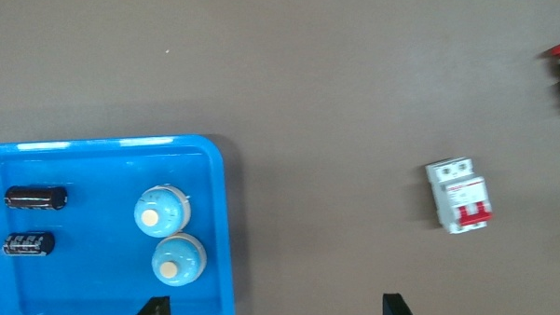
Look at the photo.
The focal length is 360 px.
| fingertips to the electrolytic capacitor at (20, 197) along approach axis | 11 inches. |
| the electrolytic capacitor at (20, 197) left/right from fingers | 13 inches left. |
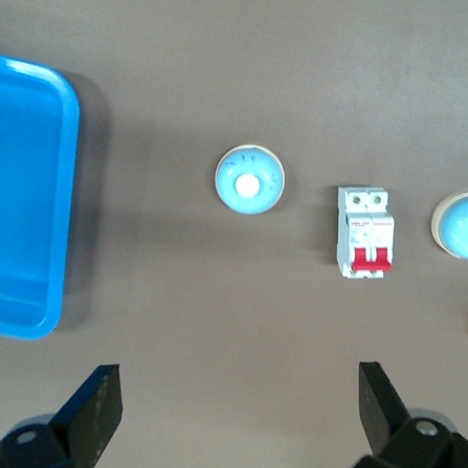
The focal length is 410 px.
| fingertips to the blue tray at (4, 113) along approach axis | 9 inches. |
| the blue tray left/right from fingers | 9 inches left. |
